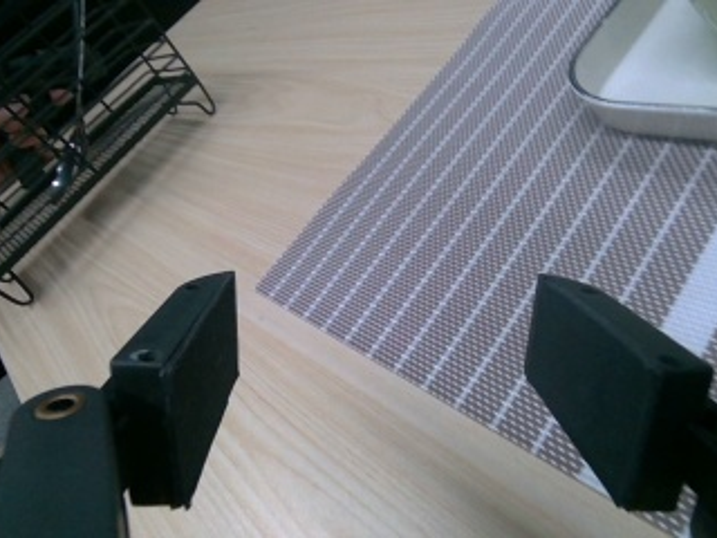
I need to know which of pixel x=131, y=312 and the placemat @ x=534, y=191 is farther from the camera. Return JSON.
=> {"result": "pixel x=131, y=312"}
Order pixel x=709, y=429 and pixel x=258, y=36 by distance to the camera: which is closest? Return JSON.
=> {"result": "pixel x=709, y=429"}
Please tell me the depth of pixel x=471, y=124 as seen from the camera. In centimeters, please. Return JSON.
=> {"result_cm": 23.0}
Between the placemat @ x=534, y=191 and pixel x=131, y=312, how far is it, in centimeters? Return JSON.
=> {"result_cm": 21.2}
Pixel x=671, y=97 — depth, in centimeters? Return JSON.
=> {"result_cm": 18.4}
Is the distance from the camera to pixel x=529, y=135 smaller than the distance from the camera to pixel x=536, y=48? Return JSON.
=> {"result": true}
